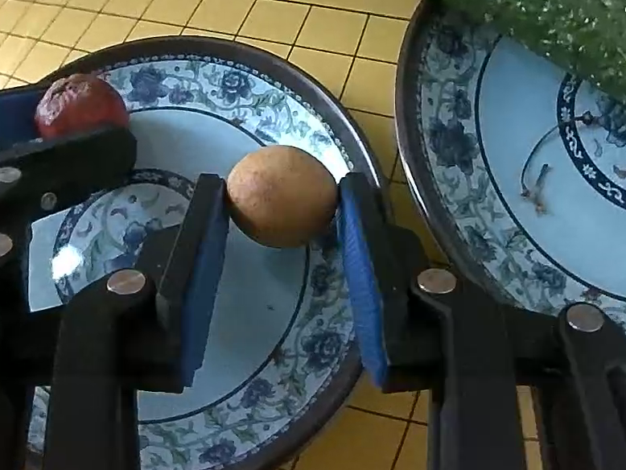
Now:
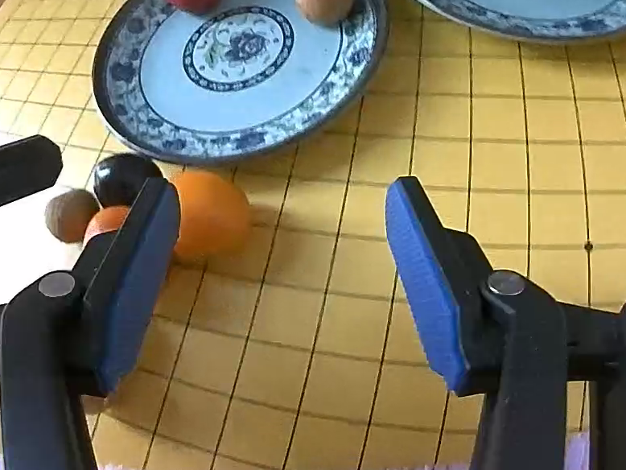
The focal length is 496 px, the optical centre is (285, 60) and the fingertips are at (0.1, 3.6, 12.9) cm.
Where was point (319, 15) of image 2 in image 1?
[270, 229]
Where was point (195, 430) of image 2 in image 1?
out of view
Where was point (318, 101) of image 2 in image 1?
[236, 413]
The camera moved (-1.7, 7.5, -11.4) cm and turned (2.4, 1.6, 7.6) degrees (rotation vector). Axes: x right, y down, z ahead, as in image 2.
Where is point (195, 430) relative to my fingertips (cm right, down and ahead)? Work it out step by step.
Match in image 1: out of view, so can't triangulate
Depth ≈ 13.3 cm
Right of the camera ≈ -3.1 cm
Down from the camera ≈ 12.7 cm
From the fingertips = (right, down, depth) - fingertips = (-3.1, 12.7, 13.3) - (0.1, 3.6, 12.9) = (-3.2, 9.1, 0.4) cm
Between the fingers? no
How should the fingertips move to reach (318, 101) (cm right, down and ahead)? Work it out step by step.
Match in image 1: (236, 413)
Lens distortion: too large to triangulate
Depth ≈ 20.9 cm
Right of the camera = (x - centre x) * depth / focal length = (318 - 285) * 20.9 / 496 = 1.4 cm
Down from the camera = (y - centre y) * depth / focal length = (101 - 60) * 20.9 / 496 = 1.7 cm
From the fingertips = (right, down, depth) - fingertips = (1.4, 1.7, 20.9) - (0.1, 3.6, 12.9) = (1.3, -1.9, 8.0) cm
Between the fingers? no
